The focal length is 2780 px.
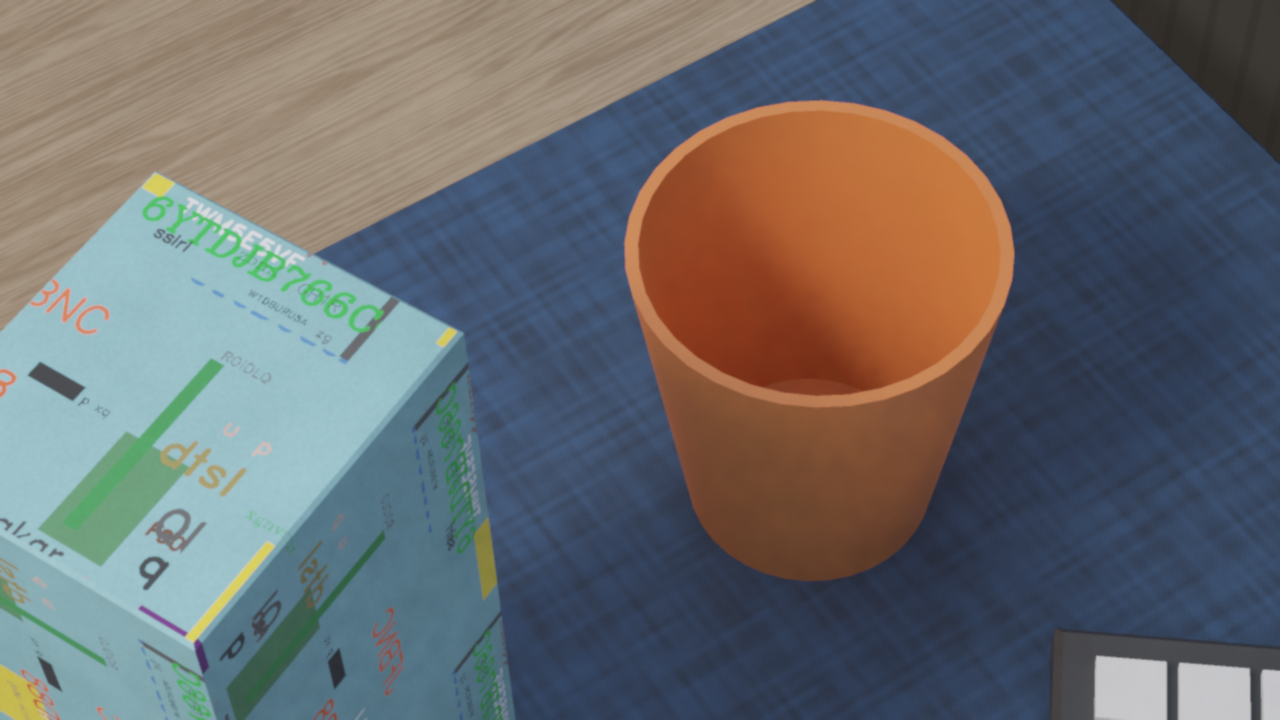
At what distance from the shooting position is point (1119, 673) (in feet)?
2.10

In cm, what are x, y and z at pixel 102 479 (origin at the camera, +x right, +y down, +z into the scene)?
(-8.9, 2.0, 46.0)

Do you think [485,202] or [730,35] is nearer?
[485,202]

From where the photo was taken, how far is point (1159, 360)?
0.71 meters

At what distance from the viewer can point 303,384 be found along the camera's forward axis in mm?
470

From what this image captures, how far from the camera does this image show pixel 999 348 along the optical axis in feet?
2.35

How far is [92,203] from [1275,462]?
97.0 centimetres

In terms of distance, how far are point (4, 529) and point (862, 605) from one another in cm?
27.1

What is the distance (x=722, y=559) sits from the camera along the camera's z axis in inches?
26.83

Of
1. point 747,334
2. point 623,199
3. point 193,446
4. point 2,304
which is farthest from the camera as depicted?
point 2,304

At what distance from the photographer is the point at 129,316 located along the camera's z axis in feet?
1.57

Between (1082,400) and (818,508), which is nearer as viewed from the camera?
(818,508)

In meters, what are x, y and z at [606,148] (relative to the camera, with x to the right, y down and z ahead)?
(-0.009, -0.058, 0.759)

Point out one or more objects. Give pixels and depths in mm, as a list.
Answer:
- cup (816, 306): 689 mm

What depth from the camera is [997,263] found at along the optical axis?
0.62 m

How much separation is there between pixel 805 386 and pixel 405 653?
0.21 metres

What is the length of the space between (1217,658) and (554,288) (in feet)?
0.66

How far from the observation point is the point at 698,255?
0.66 m
